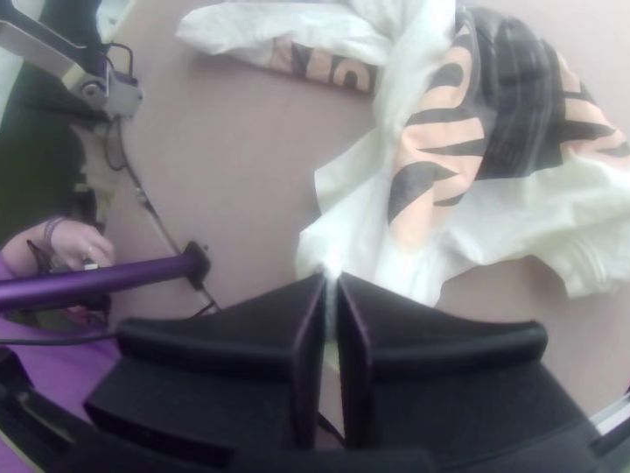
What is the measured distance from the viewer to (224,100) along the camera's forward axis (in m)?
0.332

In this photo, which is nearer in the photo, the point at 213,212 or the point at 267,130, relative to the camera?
the point at 267,130

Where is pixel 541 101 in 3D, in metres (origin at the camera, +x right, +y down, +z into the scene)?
(0.159, -0.091, 0.151)

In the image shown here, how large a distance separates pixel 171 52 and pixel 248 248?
0.352 meters

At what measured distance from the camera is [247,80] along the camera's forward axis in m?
0.314

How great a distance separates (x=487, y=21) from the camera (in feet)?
0.517

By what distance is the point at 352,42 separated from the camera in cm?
25.0

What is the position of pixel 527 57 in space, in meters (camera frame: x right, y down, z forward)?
(0.157, -0.128, 0.151)

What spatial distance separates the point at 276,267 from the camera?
31.7 centimetres

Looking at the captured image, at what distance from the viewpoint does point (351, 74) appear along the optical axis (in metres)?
0.258

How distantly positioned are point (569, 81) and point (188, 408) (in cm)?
25.5

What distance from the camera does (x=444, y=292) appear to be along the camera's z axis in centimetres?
24.1

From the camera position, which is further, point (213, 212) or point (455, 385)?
point (213, 212)

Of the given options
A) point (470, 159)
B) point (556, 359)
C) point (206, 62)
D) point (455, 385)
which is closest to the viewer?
point (455, 385)

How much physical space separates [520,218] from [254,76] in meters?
0.309

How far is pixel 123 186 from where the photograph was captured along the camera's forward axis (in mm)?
459

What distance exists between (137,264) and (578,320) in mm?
449

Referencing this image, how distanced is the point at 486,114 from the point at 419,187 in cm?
7.6

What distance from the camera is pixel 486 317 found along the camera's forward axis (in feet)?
0.744

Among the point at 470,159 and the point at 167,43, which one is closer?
the point at 470,159

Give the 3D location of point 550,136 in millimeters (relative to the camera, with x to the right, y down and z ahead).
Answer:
(163, -65, 152)

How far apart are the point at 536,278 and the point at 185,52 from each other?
527 mm

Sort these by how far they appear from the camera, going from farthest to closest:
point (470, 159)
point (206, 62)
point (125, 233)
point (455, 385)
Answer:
point (125, 233) > point (206, 62) > point (470, 159) > point (455, 385)
